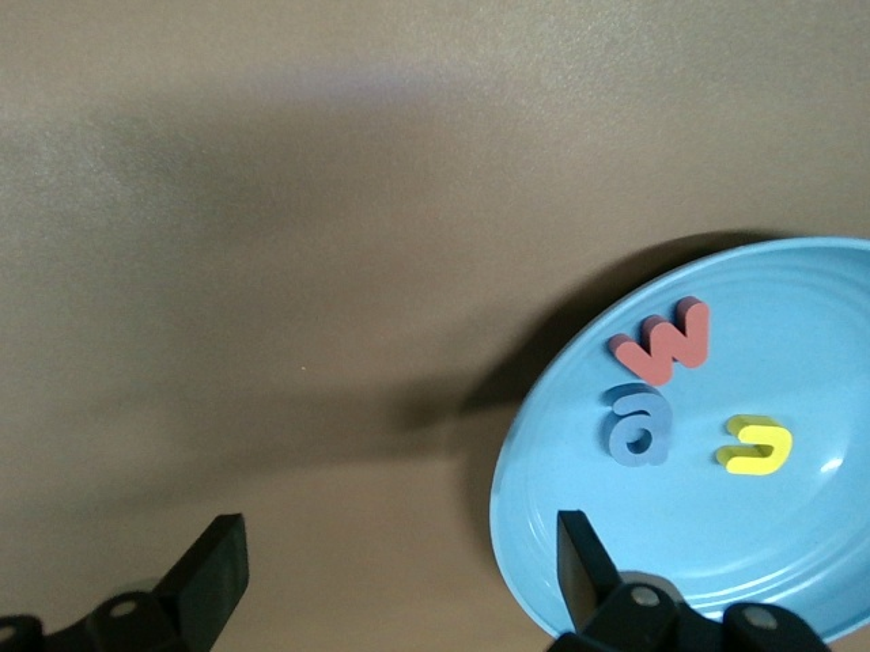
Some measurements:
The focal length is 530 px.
(1) What lateral correction lines the TCP up with the blue plate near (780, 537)? In centimetres, please.
Solution: Best guess: 16.4 cm to the right.
(2) 4 cm forward along the gripper axis — would that still leave it short of the blue plate? (Y/N)
Solution: Y
